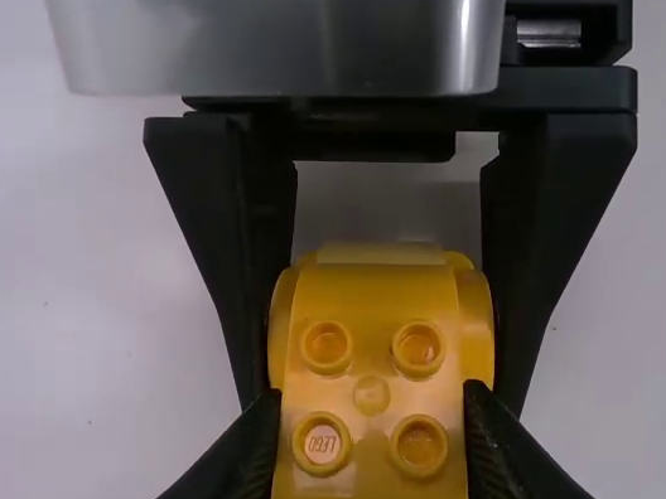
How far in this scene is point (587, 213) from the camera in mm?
93

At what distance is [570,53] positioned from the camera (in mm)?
96

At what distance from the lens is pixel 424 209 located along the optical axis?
6.58 inches

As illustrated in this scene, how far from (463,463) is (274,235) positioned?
0.074 meters

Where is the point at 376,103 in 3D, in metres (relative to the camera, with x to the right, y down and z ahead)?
(0.009, -0.030, 0.098)

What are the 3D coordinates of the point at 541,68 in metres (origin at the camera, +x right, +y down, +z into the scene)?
(0.039, -0.034, 0.088)

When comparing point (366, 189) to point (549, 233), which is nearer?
point (549, 233)

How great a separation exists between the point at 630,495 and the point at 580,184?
8.6 cm

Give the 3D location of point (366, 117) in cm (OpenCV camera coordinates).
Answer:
(0.7, -2.8, 10.3)

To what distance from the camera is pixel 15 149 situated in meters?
0.200

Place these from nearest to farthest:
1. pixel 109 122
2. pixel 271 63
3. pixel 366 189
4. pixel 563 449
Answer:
1. pixel 271 63
2. pixel 563 449
3. pixel 366 189
4. pixel 109 122

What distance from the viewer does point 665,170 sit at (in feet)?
0.533

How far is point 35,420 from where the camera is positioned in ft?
0.491

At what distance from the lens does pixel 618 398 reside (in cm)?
13.2

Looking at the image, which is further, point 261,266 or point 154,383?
point 154,383

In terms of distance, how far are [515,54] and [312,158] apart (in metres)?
0.067

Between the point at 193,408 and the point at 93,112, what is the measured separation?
0.430 feet

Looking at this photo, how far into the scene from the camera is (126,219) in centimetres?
17.9

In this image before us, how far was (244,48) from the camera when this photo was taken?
60 millimetres

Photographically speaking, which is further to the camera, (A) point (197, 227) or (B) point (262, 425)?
(A) point (197, 227)

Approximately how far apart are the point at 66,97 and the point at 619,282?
22.3 centimetres

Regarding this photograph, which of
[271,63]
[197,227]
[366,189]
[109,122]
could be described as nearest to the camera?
[271,63]

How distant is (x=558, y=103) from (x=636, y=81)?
16 millimetres
